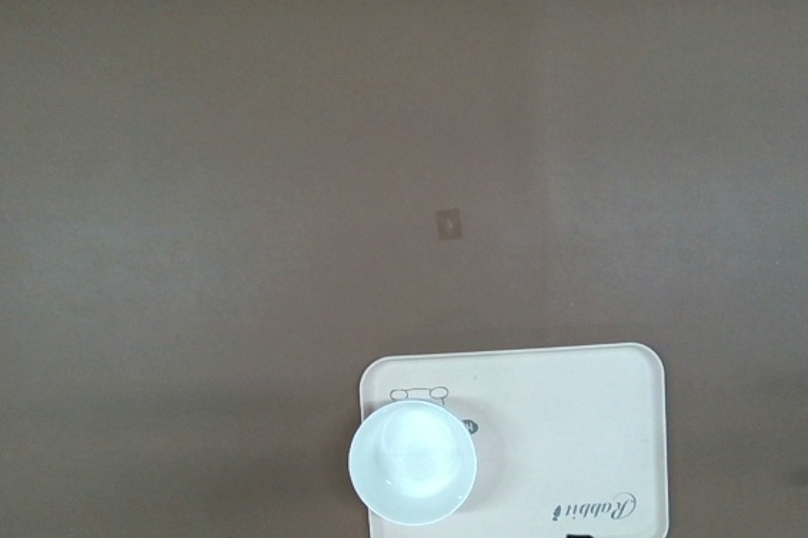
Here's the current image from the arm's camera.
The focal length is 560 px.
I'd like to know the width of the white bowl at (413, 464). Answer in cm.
Approximately 11.9 centimetres.
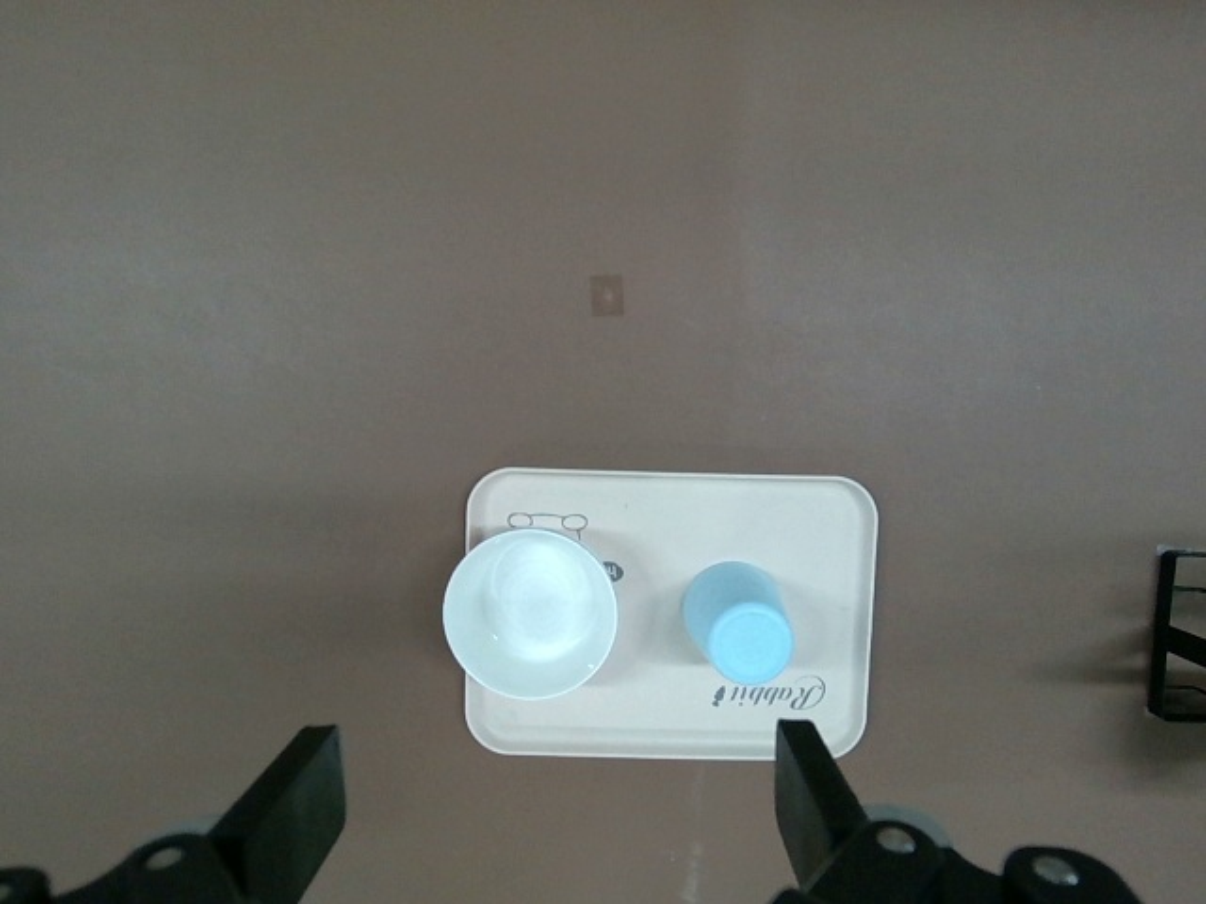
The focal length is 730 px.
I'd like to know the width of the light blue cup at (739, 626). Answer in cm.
Approximately 6.3 centimetres.
